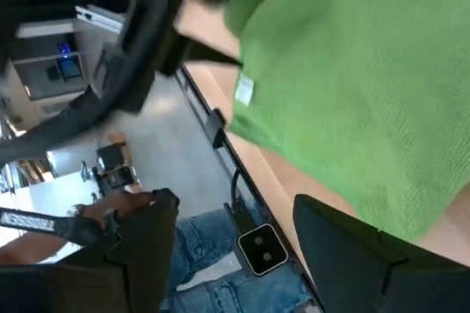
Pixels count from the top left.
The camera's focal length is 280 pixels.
> Relative to the claw's center line in the wrist camera, how far up or down is the green towel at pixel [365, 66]?
Jog 4.9 cm up.
> Say whether the white tag at pixel [246, 83] is less than 40 cm from the pincer tips. Yes or no?
yes
> Lateral shift needed to align the end effector with the green towel?
That's 8.6 cm right.
